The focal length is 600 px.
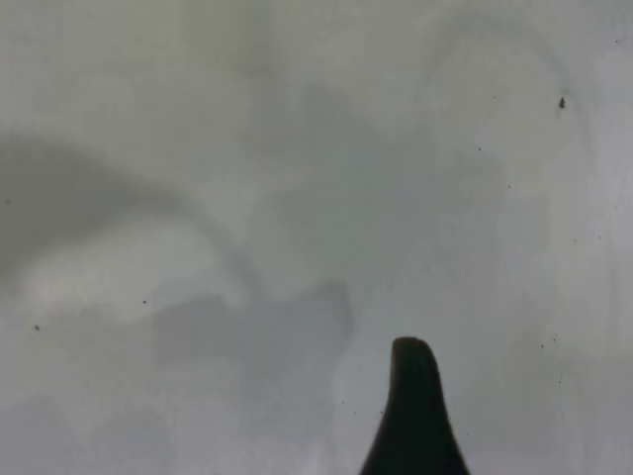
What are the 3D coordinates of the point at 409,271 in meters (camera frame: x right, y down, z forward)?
(0.031, 0.010, 0.217)

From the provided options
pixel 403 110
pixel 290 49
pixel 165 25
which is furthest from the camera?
pixel 403 110

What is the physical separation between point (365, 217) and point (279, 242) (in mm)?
36

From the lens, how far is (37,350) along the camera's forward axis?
0.486 feet

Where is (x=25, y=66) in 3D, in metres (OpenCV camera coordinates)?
(-0.070, -0.042, 0.144)

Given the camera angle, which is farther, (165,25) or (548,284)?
(548,284)

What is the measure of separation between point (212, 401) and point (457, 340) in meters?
0.101

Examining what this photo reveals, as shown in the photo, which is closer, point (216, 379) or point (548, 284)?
point (216, 379)

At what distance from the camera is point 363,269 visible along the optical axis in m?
0.205

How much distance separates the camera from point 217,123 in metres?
0.172

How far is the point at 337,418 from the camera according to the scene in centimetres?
20.1

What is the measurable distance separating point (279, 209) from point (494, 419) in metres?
0.129

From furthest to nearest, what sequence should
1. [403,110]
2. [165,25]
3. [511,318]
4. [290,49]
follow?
[511,318]
[403,110]
[290,49]
[165,25]

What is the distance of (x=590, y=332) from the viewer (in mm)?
278

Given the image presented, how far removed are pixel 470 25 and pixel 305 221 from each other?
106mm

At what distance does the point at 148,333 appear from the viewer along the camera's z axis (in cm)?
16.4

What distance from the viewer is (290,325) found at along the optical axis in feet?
0.614

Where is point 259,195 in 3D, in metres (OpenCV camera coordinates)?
(-0.019, -0.015, 0.181)

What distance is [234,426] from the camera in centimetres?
17.8

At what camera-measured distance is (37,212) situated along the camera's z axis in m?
0.147

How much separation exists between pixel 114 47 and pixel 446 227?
0.425ft

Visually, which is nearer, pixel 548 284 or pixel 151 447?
pixel 151 447
